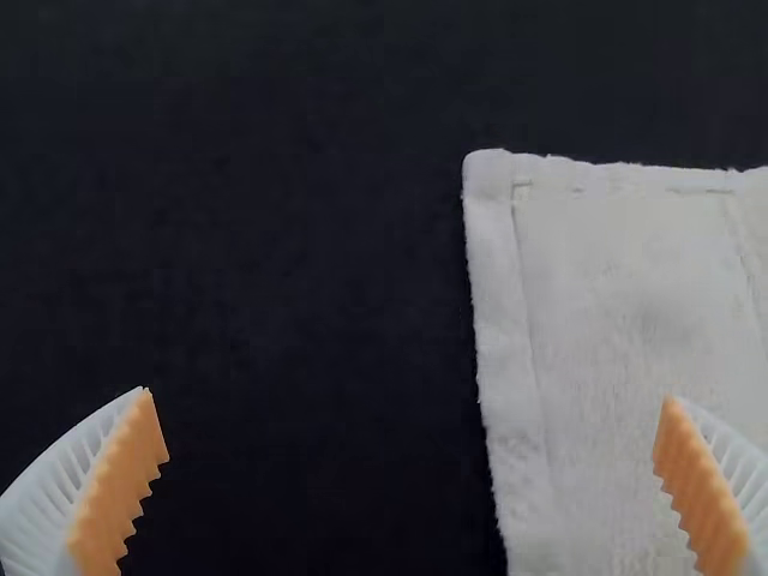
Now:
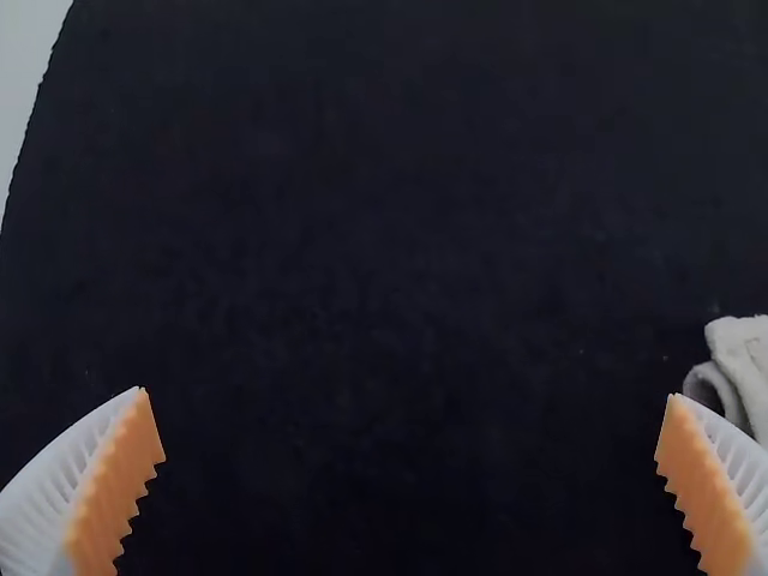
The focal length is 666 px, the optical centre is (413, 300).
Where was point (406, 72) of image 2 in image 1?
[341, 256]
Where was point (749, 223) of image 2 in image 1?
out of view
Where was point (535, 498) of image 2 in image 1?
out of view
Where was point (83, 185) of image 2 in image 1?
out of view
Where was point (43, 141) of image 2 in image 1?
out of view
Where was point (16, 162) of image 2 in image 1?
out of view
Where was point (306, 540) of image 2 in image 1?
out of view
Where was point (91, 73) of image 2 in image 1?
out of view
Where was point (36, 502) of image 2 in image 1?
on the gripper
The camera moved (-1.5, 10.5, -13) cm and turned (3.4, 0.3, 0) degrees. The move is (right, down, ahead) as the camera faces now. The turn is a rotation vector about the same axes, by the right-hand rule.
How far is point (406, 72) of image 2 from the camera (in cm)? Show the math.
Match in image 1: (341, 256)
Lens distortion: too large to triangulate
Depth by eye ≈ 29.3 cm
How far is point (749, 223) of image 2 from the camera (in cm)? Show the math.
Match in image 1: out of view, so can't triangulate
Depth by eye ≈ 26.4 cm
